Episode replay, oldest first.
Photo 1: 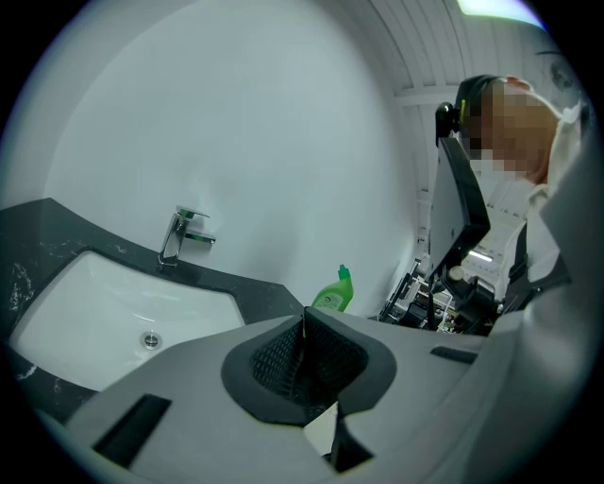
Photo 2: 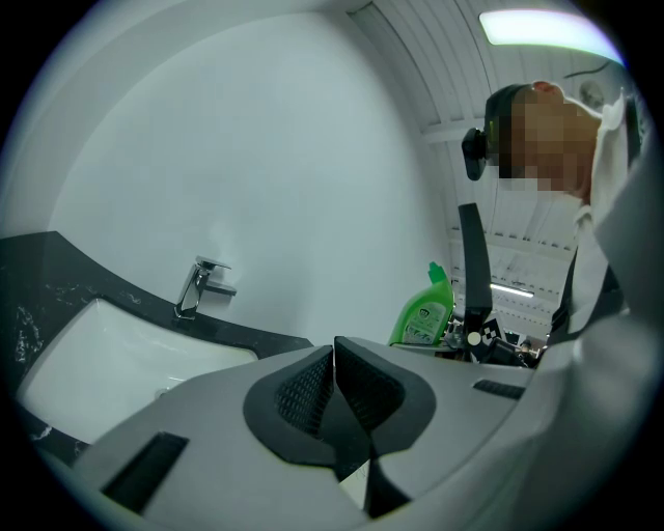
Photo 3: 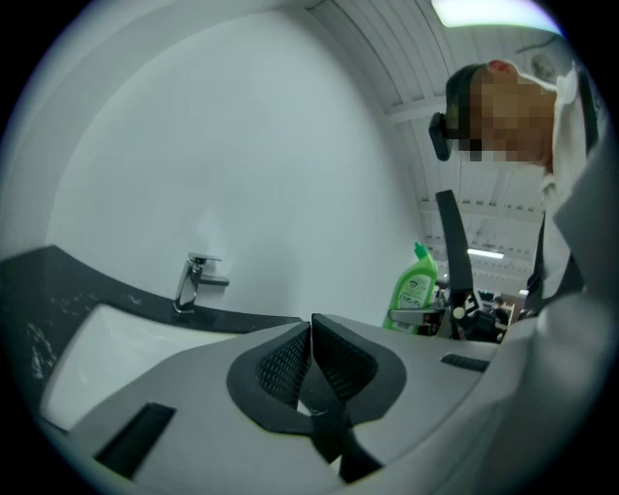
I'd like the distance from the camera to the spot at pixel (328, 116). About 24.3 inches
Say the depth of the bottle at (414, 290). About 10.8 inches
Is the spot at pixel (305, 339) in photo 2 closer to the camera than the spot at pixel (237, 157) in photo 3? No
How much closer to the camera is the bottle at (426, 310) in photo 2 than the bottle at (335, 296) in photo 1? 4.1 inches
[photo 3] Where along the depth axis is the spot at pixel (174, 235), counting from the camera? About 12.9 inches
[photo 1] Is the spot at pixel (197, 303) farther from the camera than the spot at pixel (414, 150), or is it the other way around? The spot at pixel (414, 150)
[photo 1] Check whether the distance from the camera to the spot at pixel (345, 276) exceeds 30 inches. No
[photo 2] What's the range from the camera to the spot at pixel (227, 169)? About 14.1 inches
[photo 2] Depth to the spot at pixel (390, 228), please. About 38.1 inches
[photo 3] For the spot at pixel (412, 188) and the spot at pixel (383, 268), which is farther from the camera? The spot at pixel (412, 188)
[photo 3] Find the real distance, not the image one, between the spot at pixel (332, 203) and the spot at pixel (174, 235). About 26.2 inches
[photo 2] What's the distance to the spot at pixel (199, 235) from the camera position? About 14.0 inches
